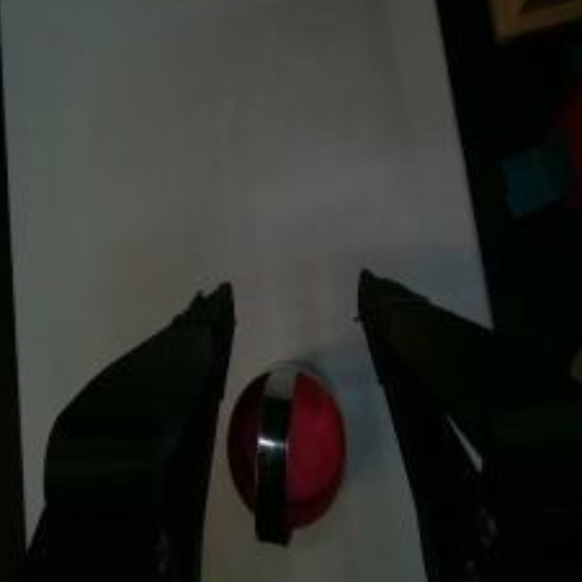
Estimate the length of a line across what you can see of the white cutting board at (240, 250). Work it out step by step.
Real size: about 24.9 cm
Edge pixels: (14, 262), (475, 238)
Size in the image = sqrt((475 - 14)^2 + (262 - 238)^2) = 462 px
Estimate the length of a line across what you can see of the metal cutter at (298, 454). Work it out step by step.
Real size: about 5.2 cm
Edge pixels: (227, 454), (343, 454)
Size in the image = 343 - 227 = 116 px
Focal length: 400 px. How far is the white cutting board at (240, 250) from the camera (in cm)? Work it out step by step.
Depth = focal length * real size / size in the image = 400 * 24.9 / 462 = 21.6 cm
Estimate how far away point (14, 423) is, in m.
0.222
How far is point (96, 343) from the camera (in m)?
0.218
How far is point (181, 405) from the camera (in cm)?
8.6
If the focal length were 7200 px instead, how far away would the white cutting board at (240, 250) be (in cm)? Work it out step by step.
Depth = focal length * real size / size in the image = 7200 * 24.9 / 462 = 388.1 cm
